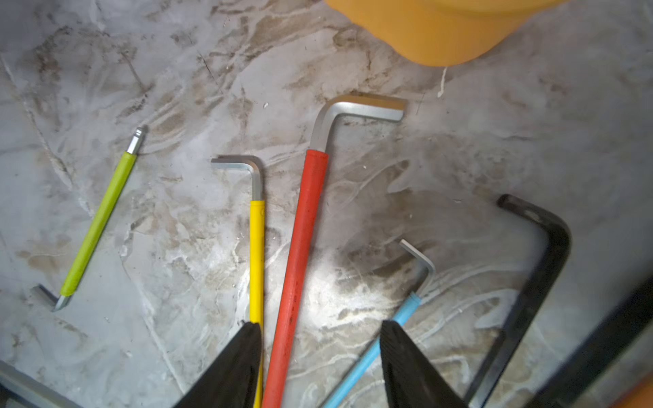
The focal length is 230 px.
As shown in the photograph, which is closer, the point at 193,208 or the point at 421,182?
the point at 421,182

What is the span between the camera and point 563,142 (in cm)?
12.7

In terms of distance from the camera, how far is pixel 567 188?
0.129 m

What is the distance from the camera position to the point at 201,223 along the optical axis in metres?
0.165

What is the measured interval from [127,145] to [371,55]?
0.184 m

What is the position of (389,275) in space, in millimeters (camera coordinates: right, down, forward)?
(43, 43, 147)

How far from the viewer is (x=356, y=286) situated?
0.493 feet

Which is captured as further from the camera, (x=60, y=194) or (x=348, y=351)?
(x=60, y=194)

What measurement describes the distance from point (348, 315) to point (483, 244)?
0.305 ft

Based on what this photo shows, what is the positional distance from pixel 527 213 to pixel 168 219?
23.2cm

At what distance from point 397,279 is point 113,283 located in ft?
0.705

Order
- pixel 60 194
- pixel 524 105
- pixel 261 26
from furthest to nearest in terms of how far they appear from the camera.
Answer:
1. pixel 60 194
2. pixel 261 26
3. pixel 524 105

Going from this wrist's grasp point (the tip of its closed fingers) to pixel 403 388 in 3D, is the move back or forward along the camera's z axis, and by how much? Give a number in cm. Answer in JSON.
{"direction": "back", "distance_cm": 2.1}

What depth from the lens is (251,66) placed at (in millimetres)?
153

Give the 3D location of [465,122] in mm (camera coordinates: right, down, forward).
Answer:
(84, -44, 135)

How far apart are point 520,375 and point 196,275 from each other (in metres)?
0.220

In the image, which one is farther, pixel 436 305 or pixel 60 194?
pixel 60 194

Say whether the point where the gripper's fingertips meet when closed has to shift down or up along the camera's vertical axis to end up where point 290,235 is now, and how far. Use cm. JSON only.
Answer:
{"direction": "up", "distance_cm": 3.0}

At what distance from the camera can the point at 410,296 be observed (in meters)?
0.142

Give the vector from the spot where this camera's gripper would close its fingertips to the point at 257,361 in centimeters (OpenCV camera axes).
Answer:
(-2.7, 1.0, -0.1)

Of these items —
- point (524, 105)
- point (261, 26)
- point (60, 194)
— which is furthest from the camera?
point (60, 194)

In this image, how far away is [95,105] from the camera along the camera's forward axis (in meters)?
0.173

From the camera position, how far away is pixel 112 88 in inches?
6.69

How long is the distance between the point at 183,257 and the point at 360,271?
0.421 feet

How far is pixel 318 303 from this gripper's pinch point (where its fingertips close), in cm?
6.1

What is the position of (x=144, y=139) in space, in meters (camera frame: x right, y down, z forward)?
(-0.130, -0.043, 0.168)

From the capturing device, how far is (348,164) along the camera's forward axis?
0.481 feet
